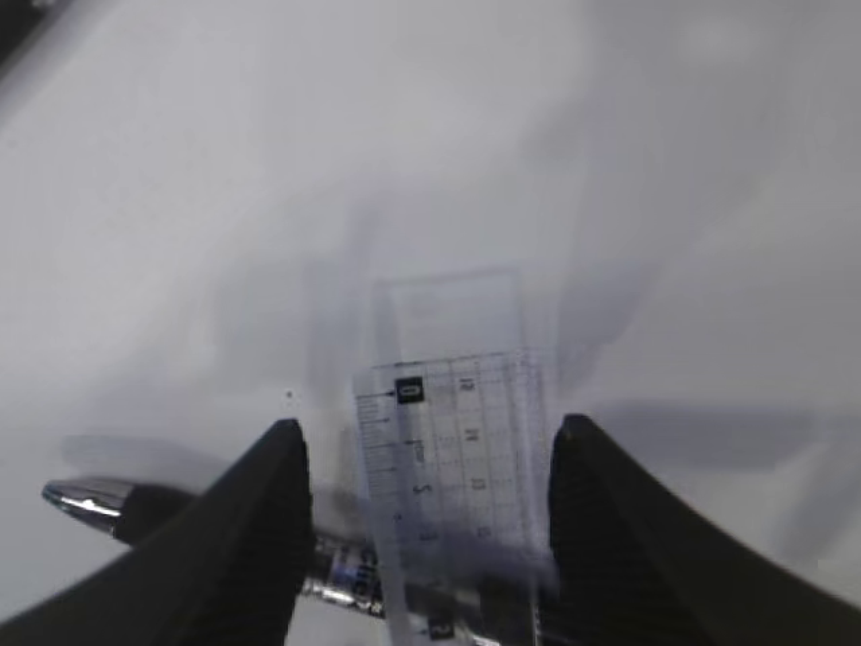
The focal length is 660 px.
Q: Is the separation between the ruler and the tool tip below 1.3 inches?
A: Yep
